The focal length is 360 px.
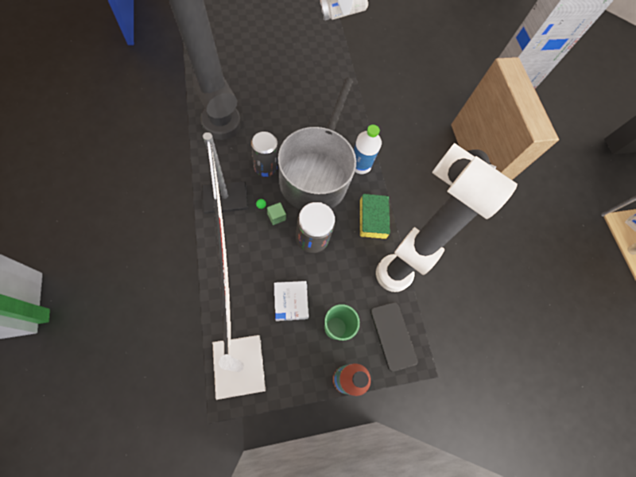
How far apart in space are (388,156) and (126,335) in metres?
1.595

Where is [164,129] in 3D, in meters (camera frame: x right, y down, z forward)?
(-0.833, -0.595, 1.968)

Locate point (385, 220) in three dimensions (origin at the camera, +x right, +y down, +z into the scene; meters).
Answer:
(0.181, -0.048, 0.973)

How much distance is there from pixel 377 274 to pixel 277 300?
266 millimetres

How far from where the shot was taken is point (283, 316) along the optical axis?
33.90 inches

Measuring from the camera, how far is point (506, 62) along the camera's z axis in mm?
1726

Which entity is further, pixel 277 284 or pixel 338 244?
pixel 338 244

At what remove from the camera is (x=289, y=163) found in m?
1.043

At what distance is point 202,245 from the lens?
3.057 ft

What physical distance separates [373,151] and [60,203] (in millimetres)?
1609

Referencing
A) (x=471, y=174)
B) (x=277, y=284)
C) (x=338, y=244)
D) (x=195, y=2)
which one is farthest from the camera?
(x=338, y=244)

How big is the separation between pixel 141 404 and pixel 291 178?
1.163 m

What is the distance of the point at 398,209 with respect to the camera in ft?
6.354

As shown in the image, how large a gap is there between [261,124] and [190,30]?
1.210 ft

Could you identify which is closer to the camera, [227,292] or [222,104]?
[227,292]

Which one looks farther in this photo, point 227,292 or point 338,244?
point 338,244

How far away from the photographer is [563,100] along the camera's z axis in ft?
7.730

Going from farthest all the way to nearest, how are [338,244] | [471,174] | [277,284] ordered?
[338,244], [277,284], [471,174]

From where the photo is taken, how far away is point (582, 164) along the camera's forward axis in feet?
7.152

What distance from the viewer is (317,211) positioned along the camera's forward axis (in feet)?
2.811

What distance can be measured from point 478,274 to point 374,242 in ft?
3.615

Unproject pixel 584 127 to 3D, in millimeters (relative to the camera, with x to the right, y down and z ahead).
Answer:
(1688, -702, 2289)

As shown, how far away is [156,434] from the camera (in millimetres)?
1450
